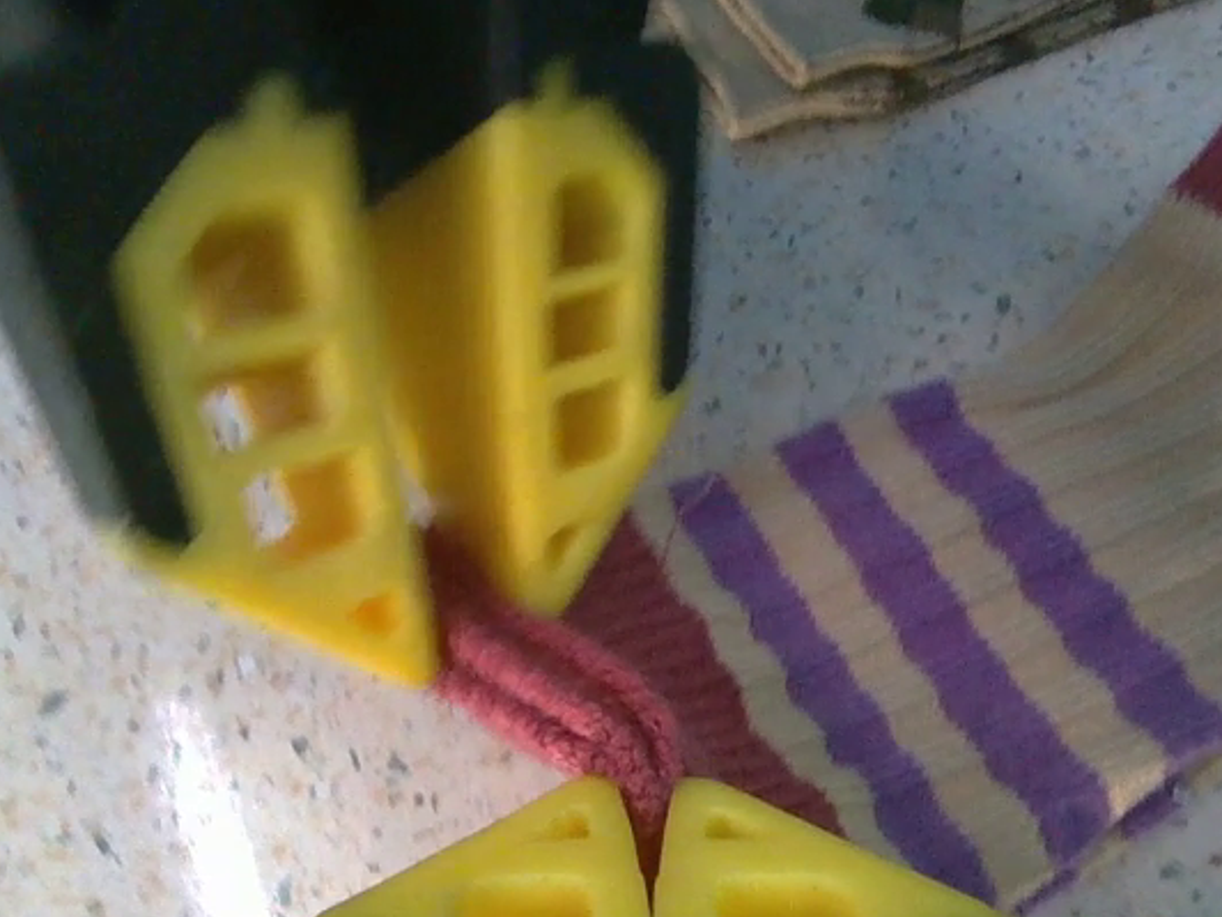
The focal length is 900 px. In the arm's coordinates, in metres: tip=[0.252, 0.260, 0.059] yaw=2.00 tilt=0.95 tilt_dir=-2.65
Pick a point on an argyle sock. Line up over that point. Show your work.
Argyle sock: pixel (938, 8)
Spot straight below the gripper: (683, 875)
Gap right in the image ≈ 0.063 m
Gap up in the image ≈ 0.179 m
Image right, in the arm's axes = (cos(yaw), sin(yaw)) = (cos(2.00), sin(2.00)) = (-0.416, 0.909)
Image up, in the arm's axes = (-sin(yaw), cos(yaw)) = (-0.909, -0.416)
Move = gap right × image right + gap up × image up = 0.063 × (-0.416, 0.909) + 0.179 × (-0.909, -0.416) = (-0.189, -0.017) m
Goal = tip + move = (0.252, 0.260) + (-0.189, -0.017) = (0.063, 0.243) m
Distance to move = √((-0.189)² + (-0.017)²) = 0.190 m
Lined up to begin with (within 0.02 m)? 0.190 ≥ 0.02, so no
